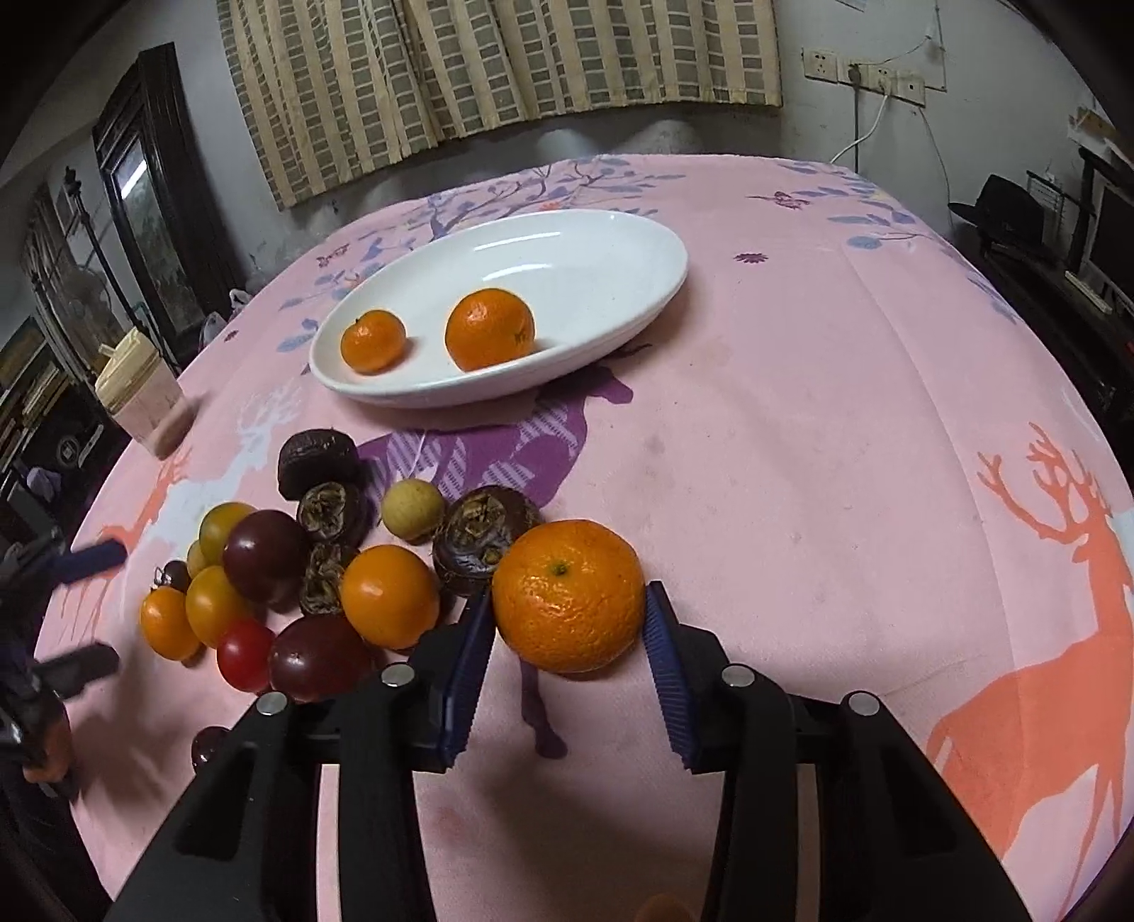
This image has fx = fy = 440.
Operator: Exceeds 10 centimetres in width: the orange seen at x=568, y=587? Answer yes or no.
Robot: no
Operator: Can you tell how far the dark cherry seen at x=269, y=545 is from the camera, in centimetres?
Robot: 14.6 centimetres
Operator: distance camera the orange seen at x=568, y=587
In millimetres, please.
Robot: 107 millimetres
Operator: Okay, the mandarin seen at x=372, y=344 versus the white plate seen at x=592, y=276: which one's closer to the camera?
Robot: the mandarin
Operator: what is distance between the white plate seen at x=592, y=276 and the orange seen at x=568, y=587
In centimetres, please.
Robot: 24.5 centimetres
